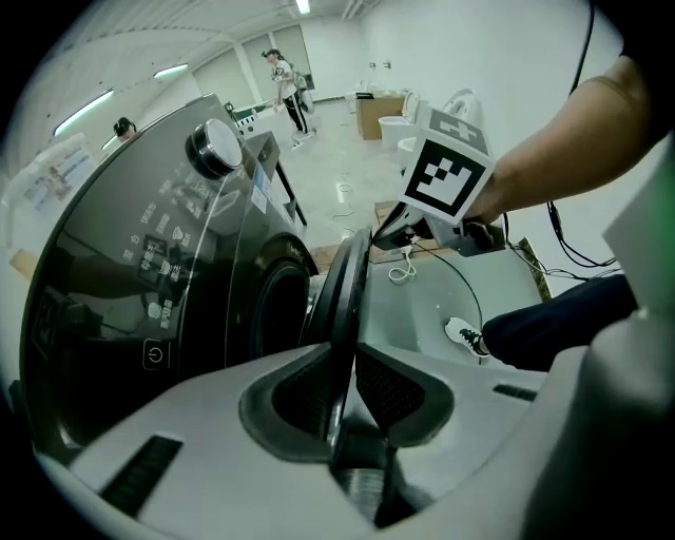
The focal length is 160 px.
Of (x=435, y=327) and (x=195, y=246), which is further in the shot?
(x=435, y=327)

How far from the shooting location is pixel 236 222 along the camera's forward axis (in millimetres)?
157

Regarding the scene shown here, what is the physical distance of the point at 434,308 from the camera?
0.744 meters

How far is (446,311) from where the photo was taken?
2.375ft

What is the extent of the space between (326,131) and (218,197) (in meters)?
3.293

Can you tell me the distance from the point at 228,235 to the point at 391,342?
77.7 cm

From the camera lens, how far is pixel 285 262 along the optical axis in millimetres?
308

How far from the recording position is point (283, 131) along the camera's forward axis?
2211 mm

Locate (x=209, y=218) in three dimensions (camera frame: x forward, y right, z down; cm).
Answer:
(11.8, -11.8, -4.4)

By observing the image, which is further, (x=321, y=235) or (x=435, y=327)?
(x=321, y=235)

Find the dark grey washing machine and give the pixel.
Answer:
(138, 265)

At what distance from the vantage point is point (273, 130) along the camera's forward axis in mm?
2139

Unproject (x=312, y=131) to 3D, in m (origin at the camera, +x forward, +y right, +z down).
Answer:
(2.445, -0.509, -2.574)

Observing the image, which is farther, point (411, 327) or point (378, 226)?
point (378, 226)

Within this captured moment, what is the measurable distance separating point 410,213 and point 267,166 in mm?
774

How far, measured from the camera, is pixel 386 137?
1.690 meters

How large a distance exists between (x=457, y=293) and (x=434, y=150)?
2.979 ft

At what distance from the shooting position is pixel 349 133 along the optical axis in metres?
2.235
